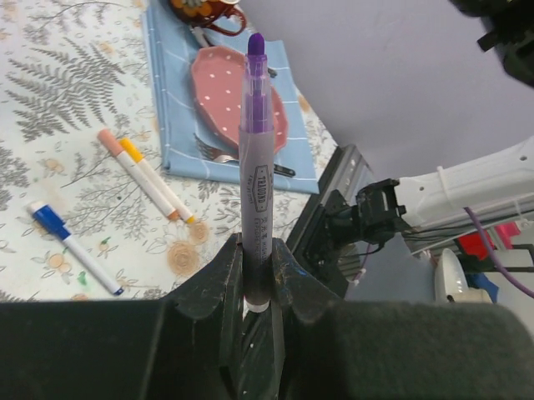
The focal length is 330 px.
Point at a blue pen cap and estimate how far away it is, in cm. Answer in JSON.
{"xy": [42, 212], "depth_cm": 28.1}
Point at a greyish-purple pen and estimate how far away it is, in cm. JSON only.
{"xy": [256, 128], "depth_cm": 9.3}
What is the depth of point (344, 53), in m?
0.678
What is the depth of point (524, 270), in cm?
172.5
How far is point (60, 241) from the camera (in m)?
0.293
